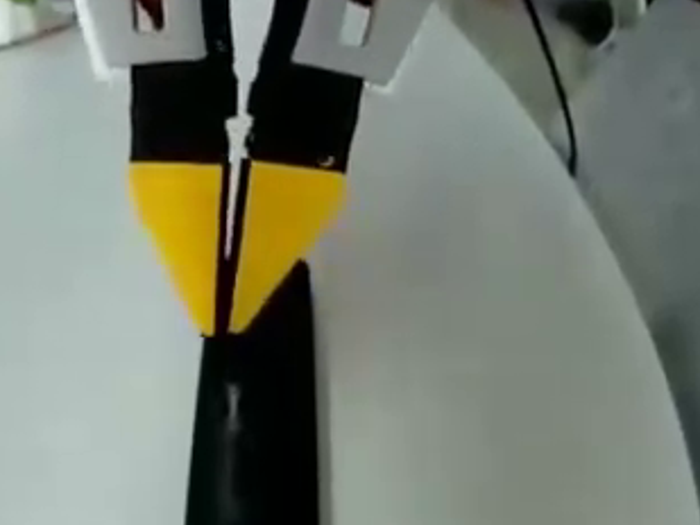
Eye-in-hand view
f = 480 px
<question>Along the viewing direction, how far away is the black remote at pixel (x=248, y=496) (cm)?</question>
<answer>The distance between the lens and the black remote at pixel (x=248, y=496) is 12.0 cm.</answer>
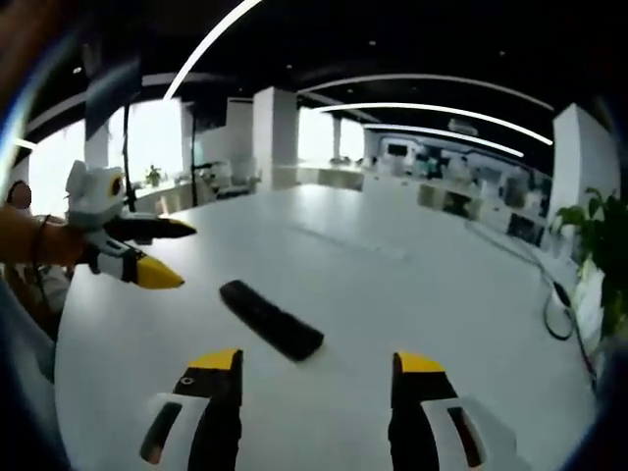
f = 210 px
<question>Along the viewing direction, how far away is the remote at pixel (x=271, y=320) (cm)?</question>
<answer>The distance between the lens and the remote at pixel (x=271, y=320) is 21.5 cm.</answer>
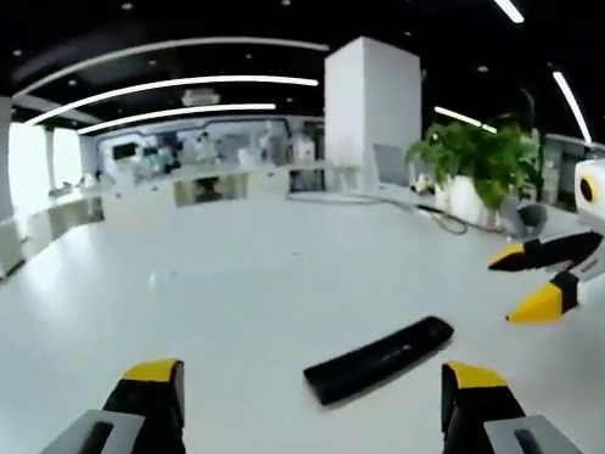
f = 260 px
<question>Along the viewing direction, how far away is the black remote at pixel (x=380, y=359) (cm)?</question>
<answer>The distance between the lens and the black remote at pixel (x=380, y=359) is 18.9 cm.</answer>
